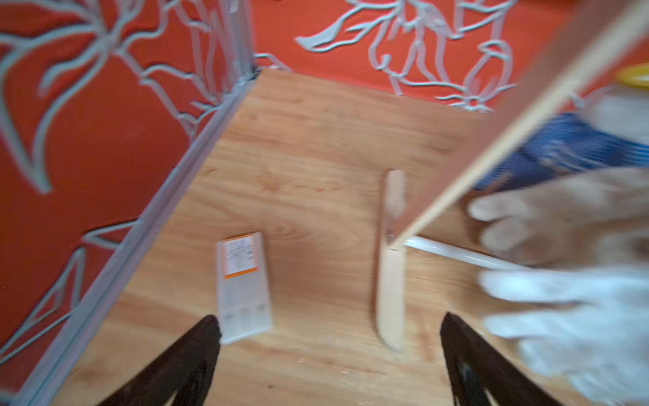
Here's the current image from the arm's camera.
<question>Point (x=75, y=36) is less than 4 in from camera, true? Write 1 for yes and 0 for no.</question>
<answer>0</answer>
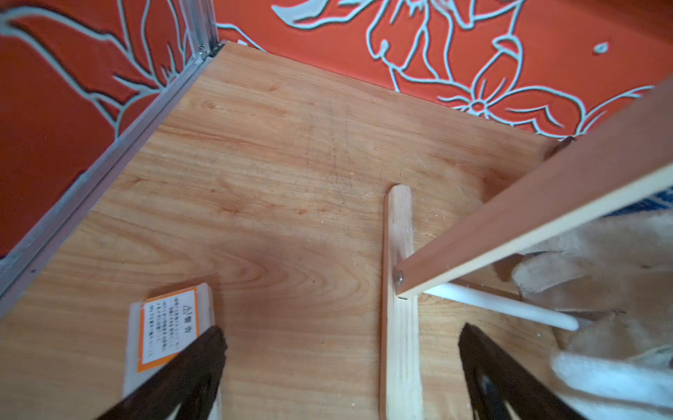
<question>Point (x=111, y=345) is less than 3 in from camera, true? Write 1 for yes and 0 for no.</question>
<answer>0</answer>
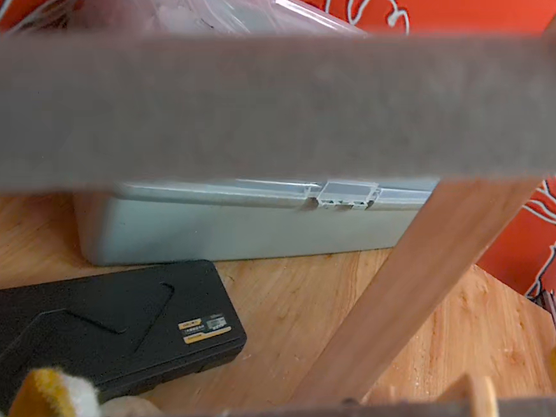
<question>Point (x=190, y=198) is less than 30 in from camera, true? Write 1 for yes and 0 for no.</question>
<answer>1</answer>
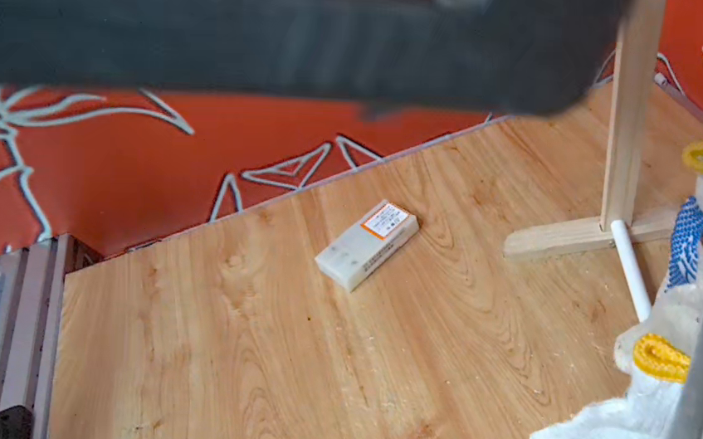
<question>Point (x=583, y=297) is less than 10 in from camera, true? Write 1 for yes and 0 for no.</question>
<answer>0</answer>
